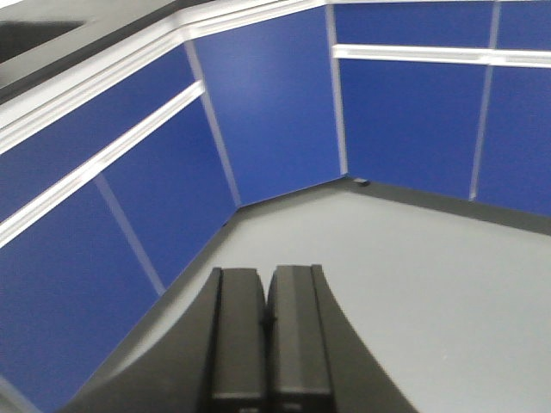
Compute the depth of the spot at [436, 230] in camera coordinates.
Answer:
4 ft
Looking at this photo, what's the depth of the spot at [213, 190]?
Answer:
4 ft
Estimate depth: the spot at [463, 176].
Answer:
4 ft
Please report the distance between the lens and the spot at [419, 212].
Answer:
4 ft
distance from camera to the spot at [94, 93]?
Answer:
3 ft
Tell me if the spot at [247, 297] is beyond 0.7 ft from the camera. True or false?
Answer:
False
